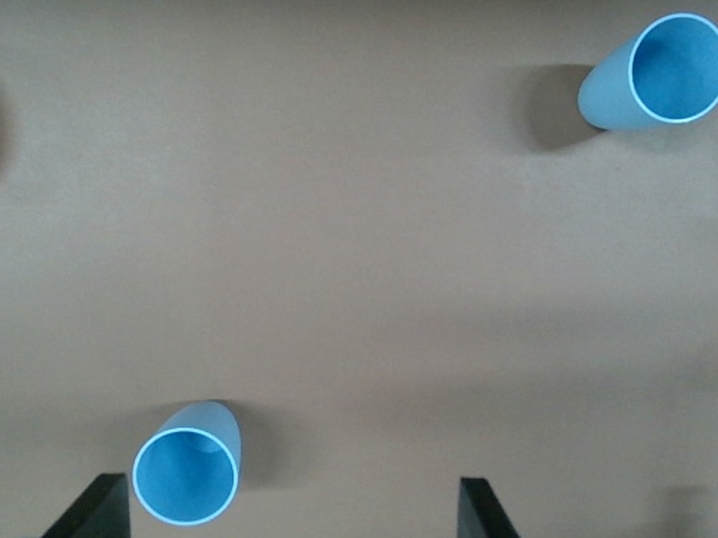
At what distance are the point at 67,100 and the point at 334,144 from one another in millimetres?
234

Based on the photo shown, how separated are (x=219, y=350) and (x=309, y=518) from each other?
18.7 centimetres

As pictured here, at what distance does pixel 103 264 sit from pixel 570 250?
429mm

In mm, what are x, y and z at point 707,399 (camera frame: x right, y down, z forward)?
(345, 130, 563)

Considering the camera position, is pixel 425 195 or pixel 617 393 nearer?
pixel 425 195

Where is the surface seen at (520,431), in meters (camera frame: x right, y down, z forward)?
(0.156, 0.158, 0.547)

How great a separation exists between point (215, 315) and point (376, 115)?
9.12 inches

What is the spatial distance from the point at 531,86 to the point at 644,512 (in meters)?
0.436

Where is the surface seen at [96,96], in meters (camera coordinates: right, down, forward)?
(-0.228, -0.150, 0.480)

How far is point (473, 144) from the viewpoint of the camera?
516 millimetres

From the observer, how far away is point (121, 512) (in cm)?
14.2

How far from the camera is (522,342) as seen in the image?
538mm

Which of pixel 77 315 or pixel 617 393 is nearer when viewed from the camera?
pixel 77 315

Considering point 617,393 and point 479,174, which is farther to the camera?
point 617,393

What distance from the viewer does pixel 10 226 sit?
48.2 centimetres

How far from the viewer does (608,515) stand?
0.565 meters

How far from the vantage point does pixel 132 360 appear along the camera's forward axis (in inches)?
19.84

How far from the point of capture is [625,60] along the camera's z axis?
43.5 cm

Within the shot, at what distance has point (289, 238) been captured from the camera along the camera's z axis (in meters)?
0.508

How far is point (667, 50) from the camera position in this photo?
466 millimetres

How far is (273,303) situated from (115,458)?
8.28 inches
